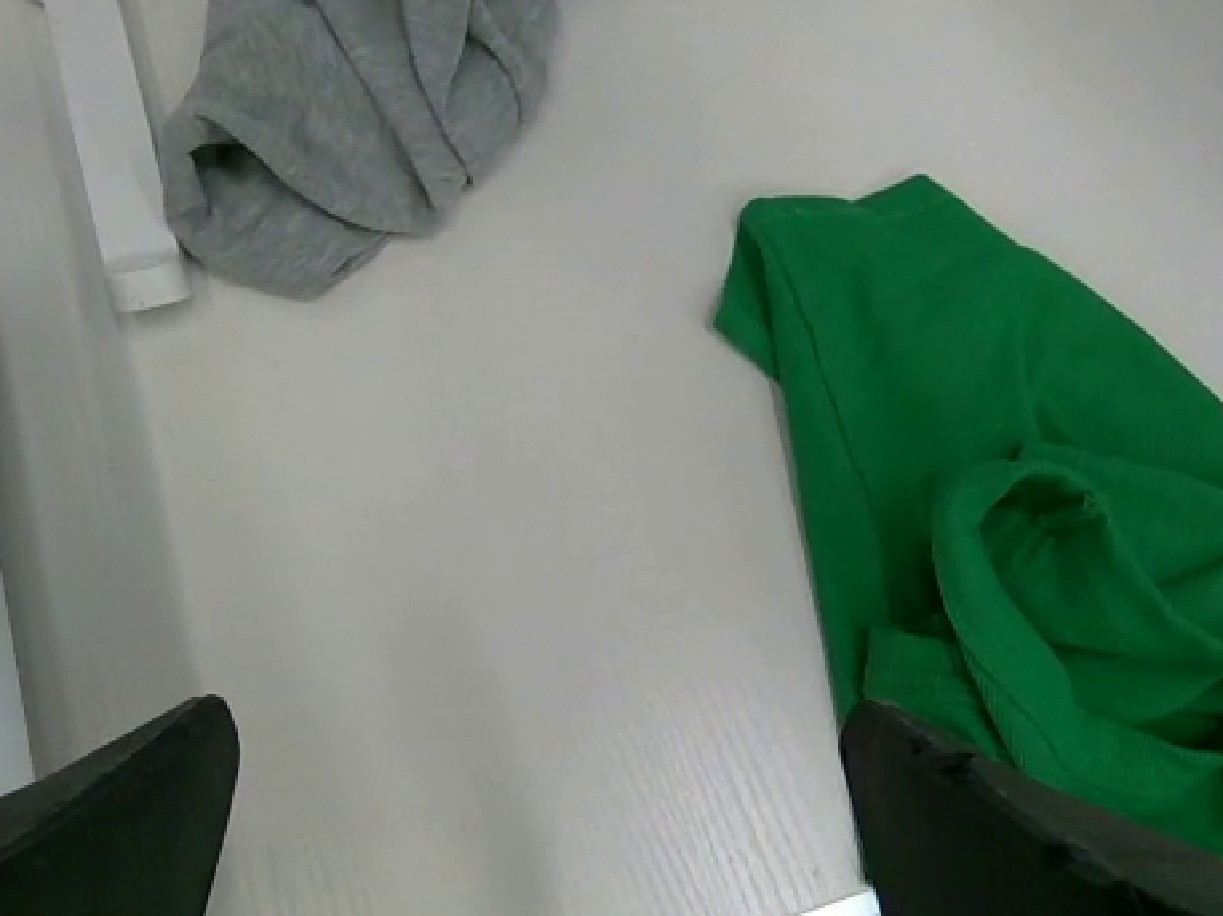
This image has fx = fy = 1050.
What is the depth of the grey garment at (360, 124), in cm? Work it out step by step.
Actual span ≈ 13.5 cm
Opposite edges: (166, 124), (522, 124)
Span in the image = 522 - 166 = 356 px
Depth = focal length × actual span / span in the image = 1050 × 13.5 / 356 = 39.8 cm
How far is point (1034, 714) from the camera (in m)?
0.338
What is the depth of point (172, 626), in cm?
38.6
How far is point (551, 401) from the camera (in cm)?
40.9
